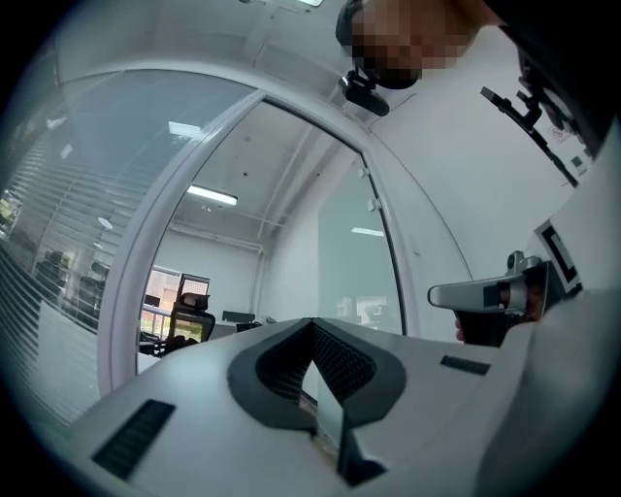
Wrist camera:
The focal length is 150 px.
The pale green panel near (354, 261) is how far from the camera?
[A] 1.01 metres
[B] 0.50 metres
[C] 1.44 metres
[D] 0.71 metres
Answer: [A] 1.01 metres
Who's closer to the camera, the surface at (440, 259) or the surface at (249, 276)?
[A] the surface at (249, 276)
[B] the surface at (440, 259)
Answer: [B] the surface at (440, 259)
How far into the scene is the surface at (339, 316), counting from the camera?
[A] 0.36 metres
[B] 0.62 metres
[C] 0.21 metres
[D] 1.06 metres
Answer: [D] 1.06 metres
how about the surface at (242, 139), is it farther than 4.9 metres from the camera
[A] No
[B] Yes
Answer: [A] No
